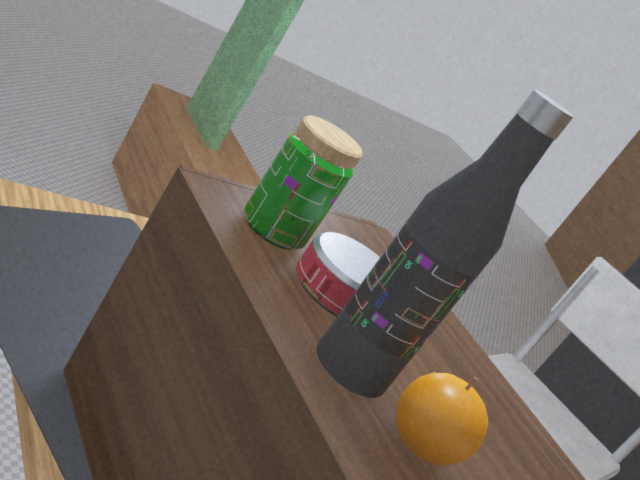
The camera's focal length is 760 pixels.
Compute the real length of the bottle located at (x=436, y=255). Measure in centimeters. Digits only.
23.2
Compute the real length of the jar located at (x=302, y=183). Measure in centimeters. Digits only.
11.3
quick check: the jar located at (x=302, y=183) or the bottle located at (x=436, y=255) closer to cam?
bottle
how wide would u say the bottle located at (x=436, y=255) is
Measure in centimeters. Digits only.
5.7
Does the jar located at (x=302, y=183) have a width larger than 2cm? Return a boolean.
true
